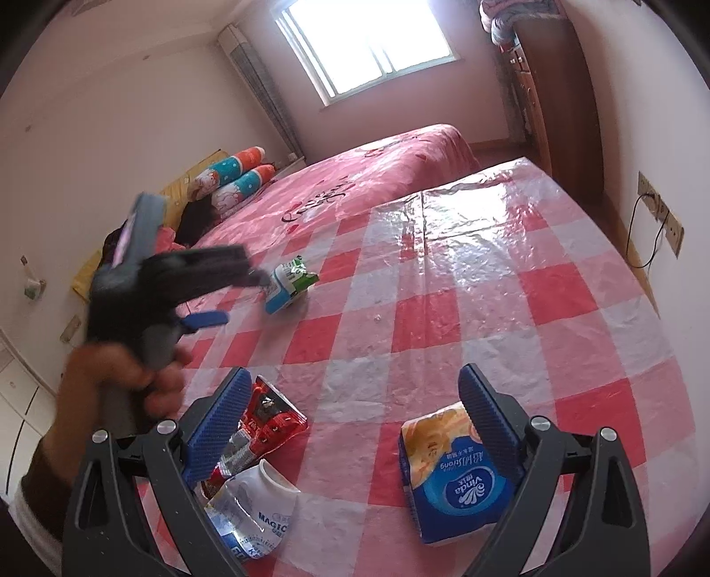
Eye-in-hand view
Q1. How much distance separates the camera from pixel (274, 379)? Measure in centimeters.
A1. 24.1 centimeters

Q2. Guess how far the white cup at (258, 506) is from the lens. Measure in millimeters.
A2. 126 millimeters

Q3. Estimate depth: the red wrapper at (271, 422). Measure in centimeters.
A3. 17.7 centimeters

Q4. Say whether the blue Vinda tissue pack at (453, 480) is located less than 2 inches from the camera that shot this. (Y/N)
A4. N

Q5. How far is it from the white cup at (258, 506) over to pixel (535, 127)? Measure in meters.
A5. 1.962 meters

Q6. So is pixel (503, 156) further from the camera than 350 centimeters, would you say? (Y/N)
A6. N

